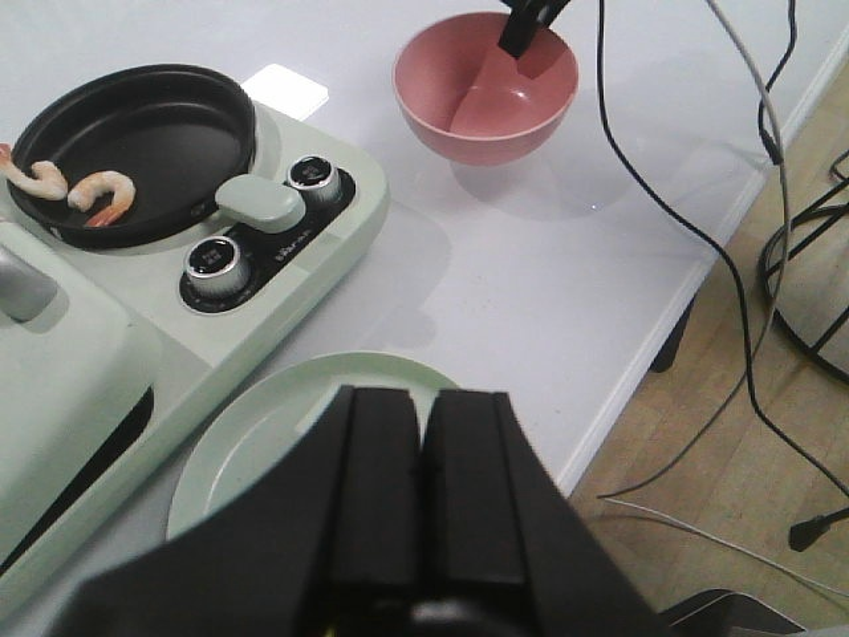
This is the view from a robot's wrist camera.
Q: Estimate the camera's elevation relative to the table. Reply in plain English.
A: The camera is at 0.363 m.
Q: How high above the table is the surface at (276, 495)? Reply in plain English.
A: Its height is 0.288 m.
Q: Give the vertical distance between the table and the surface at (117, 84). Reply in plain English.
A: Its height is 0.075 m.
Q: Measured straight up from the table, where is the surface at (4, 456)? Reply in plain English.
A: It's 0.110 m up.
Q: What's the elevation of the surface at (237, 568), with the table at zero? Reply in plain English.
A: Its height is 0.296 m.
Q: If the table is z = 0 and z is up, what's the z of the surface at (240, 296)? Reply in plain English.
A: It's 0.062 m up.
